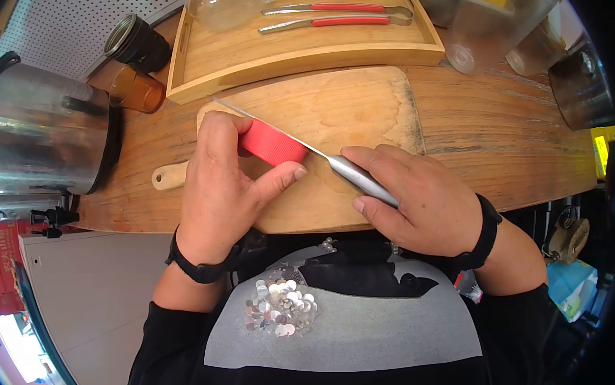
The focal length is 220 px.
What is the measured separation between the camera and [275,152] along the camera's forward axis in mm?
188

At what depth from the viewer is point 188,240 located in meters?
0.174

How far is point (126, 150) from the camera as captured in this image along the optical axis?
0.299 meters

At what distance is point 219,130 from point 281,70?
14.1cm

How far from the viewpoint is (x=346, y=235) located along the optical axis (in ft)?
1.120

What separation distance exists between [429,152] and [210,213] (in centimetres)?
24.3

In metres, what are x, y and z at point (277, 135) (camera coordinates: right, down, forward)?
(-0.026, -0.050, 0.188)

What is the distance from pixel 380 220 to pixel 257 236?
0.127 metres

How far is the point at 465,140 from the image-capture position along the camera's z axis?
224 millimetres

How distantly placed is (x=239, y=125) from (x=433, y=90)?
0.791ft

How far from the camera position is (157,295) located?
0.232m

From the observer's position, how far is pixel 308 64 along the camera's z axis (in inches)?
9.30

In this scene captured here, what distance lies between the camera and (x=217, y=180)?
0.159m

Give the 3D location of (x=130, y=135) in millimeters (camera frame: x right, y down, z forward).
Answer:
(-320, -105, 297)

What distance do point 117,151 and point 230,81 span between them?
0.280 meters

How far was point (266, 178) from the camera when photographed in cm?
18.0

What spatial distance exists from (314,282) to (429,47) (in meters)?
0.293

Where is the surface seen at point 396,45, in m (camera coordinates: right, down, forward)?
(0.108, -0.168, 0.198)
